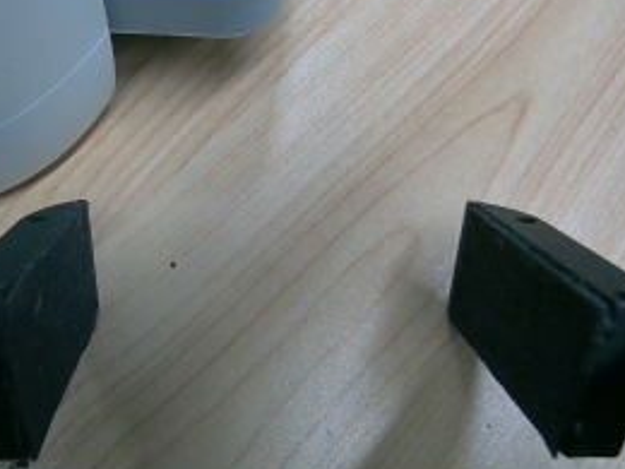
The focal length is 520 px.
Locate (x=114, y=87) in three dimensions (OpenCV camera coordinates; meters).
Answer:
(-0.044, -0.033, 0.113)

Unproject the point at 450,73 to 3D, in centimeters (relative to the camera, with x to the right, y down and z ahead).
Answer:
(3.4, -4.1, 14.0)

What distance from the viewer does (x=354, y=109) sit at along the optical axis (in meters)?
0.130

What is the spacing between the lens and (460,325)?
10.4 centimetres

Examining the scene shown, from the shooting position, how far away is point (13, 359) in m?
0.060

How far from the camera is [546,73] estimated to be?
0.144 m

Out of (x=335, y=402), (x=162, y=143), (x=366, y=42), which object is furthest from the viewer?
(x=366, y=42)

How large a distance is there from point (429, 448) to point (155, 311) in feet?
0.187

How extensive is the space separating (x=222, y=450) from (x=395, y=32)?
0.113 metres

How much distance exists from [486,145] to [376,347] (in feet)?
0.190

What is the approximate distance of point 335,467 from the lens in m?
0.092

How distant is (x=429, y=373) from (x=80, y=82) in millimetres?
88

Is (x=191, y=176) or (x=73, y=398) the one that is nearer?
(x=73, y=398)

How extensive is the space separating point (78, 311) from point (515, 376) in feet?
0.226

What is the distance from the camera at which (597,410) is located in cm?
6.9

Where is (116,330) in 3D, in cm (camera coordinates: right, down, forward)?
(-3.8, 1.9, 9.7)

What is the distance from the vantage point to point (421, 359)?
104 millimetres

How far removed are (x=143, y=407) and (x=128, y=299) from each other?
0.071 ft

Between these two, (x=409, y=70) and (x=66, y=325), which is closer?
(x=66, y=325)

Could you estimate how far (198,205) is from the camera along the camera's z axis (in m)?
0.112

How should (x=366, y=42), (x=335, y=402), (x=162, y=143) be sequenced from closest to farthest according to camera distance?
(x=335, y=402) → (x=162, y=143) → (x=366, y=42)

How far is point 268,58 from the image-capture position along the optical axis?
0.440ft

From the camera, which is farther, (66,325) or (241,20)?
(241,20)
